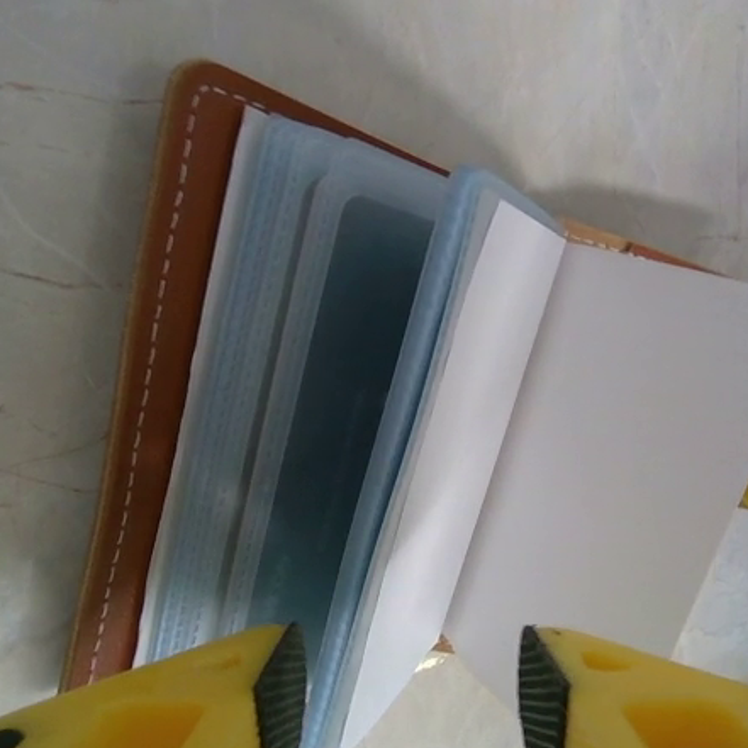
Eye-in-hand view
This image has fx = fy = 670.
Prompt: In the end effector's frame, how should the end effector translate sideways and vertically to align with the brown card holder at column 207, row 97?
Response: 3 cm left, 7 cm up

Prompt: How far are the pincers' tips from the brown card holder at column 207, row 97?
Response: 8 cm

